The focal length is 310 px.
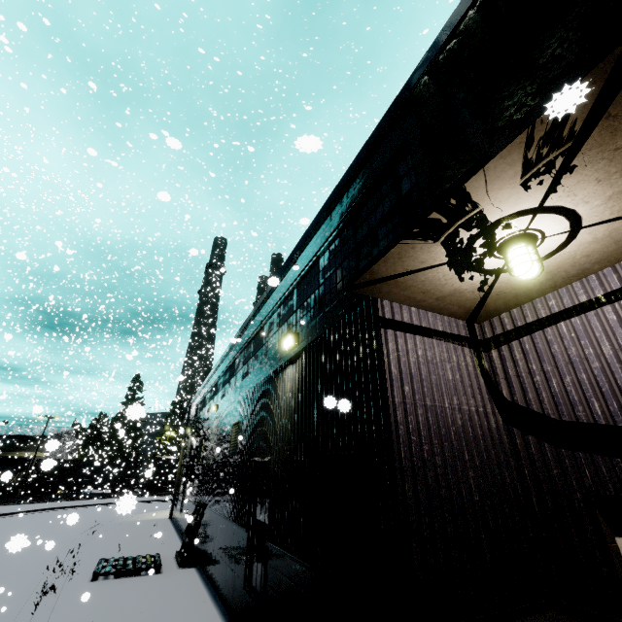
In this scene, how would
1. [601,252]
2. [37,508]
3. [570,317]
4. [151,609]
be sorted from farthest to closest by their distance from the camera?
[37,508], [151,609], [570,317], [601,252]

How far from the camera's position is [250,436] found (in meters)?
8.51

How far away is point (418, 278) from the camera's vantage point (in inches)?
152

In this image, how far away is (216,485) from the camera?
11133mm

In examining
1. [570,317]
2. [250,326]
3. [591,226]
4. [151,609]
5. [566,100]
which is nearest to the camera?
[566,100]

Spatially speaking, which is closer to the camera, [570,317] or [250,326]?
[570,317]

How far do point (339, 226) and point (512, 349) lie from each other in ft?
11.8

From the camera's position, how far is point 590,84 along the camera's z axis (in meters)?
1.93

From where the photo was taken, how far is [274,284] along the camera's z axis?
9.64 ft

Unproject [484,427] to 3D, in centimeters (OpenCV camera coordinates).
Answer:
(232, 156, 417)

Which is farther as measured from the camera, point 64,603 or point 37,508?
point 37,508

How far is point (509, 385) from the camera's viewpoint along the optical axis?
174 inches

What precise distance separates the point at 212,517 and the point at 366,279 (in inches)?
429

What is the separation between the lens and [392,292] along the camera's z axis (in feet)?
13.6

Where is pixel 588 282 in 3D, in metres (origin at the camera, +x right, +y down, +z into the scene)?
(3.39, -0.35, 3.80)

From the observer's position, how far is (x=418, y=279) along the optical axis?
3887mm

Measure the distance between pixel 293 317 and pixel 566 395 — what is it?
5328 millimetres

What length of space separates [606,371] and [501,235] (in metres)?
2.01

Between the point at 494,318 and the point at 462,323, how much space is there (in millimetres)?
479

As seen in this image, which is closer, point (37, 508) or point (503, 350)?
point (503, 350)

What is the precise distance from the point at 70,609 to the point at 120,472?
45.6 meters

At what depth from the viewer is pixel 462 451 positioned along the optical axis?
383cm

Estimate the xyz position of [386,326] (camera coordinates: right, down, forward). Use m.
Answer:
(1.01, 0.20, 4.16)
